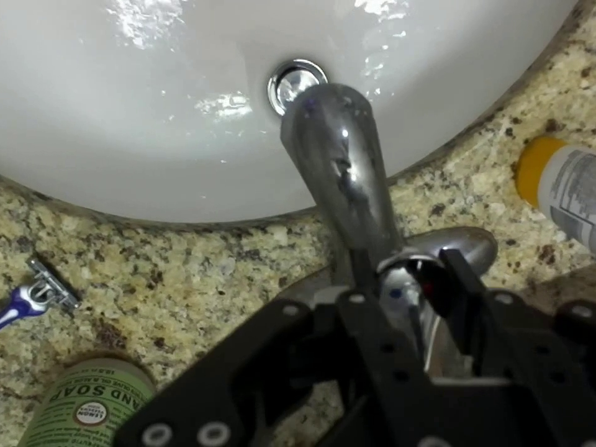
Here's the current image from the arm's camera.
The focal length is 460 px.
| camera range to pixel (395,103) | 0.264 metres |
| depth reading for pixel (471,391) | 0.093 metres |
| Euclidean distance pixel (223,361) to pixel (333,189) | 0.111 metres |
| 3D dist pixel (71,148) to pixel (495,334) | 0.247 metres |
